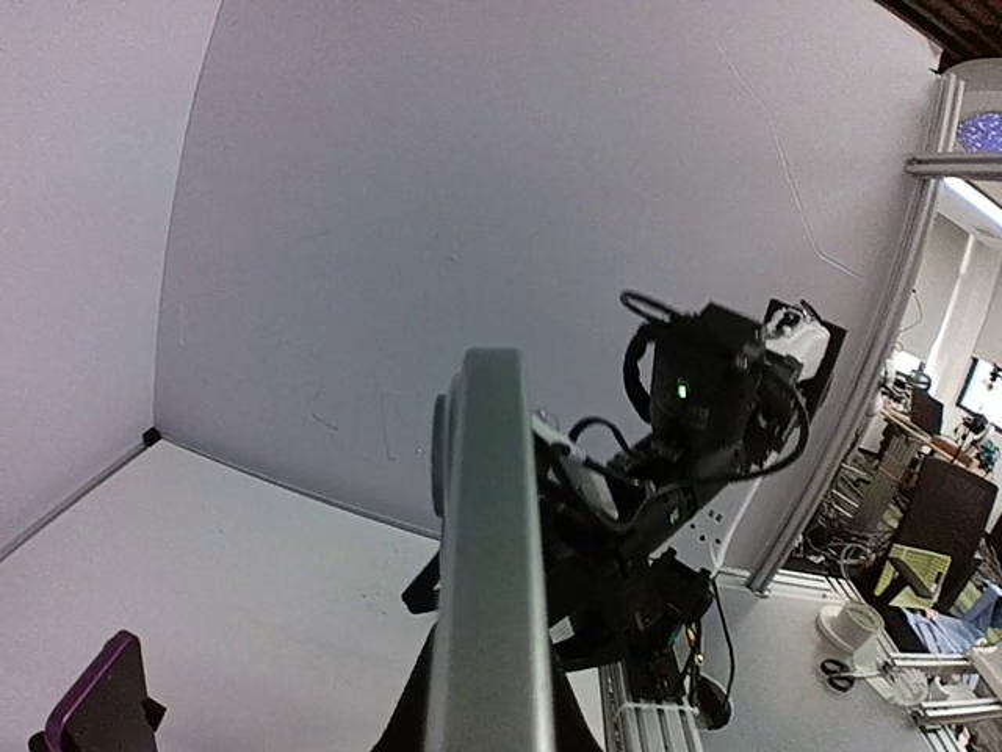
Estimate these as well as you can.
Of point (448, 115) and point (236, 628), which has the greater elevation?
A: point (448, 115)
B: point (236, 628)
A

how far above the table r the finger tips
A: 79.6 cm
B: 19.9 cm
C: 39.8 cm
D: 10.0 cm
C

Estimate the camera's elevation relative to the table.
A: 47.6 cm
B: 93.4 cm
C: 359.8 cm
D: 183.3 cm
A

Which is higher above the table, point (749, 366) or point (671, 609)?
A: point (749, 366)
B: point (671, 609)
A

